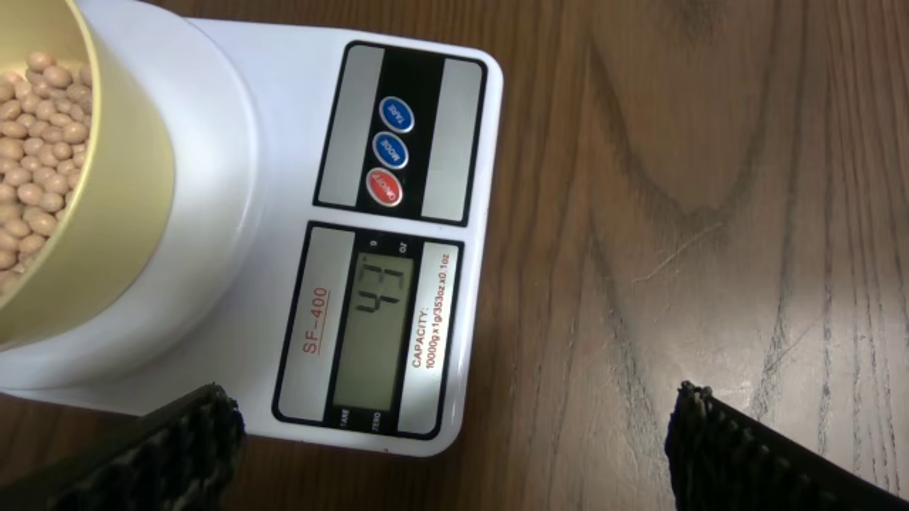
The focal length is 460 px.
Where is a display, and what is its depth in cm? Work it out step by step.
Position in the image: (379, 290)
Edges: (361, 408), (386, 256)
Apparent size = √((386 - 361)² + (408 - 256)²) = 154 px
Actual size ≈ 5.1 cm
Distance from the camera = focal length · actual size / apparent size = 460 · 5.1 / 154 = 15.2 cm
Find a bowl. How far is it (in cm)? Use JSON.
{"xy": [100, 249], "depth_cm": 11.6}
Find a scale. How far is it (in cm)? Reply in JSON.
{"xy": [298, 303], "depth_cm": 15.8}
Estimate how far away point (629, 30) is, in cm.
19.6
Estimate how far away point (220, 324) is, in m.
0.156
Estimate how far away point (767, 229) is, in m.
0.174
